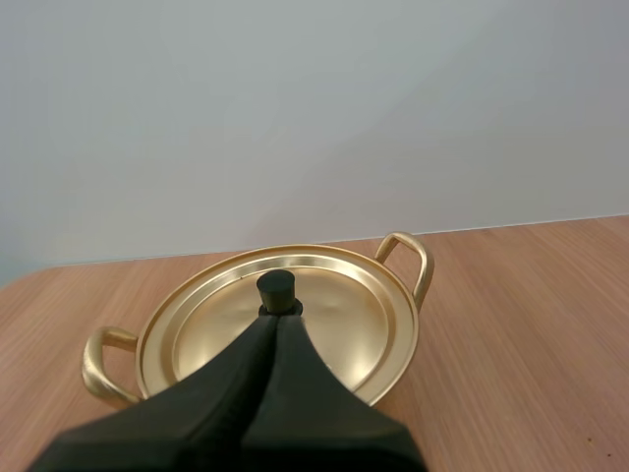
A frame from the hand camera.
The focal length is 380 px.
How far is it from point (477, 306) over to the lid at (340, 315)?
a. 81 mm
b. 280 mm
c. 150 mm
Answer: c
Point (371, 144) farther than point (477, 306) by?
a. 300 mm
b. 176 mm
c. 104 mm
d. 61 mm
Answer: d
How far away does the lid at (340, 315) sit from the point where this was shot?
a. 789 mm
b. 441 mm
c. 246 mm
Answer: c
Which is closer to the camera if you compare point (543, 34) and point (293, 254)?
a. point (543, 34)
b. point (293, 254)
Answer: b
